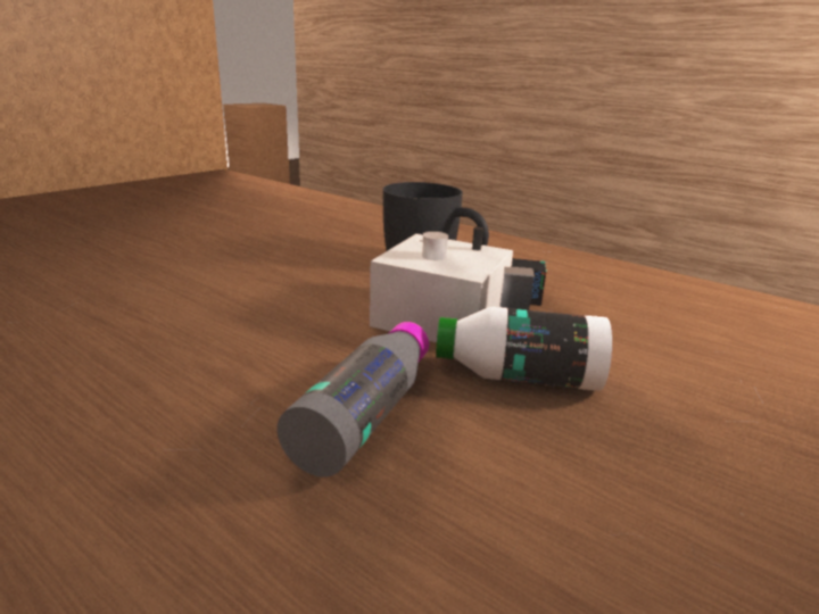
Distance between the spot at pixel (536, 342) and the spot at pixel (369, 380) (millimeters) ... 122 millimeters
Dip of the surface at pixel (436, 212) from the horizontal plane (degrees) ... 89°
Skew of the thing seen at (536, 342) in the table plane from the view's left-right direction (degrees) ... 8°
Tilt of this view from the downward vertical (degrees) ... 66°
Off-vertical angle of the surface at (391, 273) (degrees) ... 0°
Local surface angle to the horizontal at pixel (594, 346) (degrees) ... 52°
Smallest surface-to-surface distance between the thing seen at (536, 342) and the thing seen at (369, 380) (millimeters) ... 6 millimeters
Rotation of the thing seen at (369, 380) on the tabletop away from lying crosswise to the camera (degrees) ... 66°
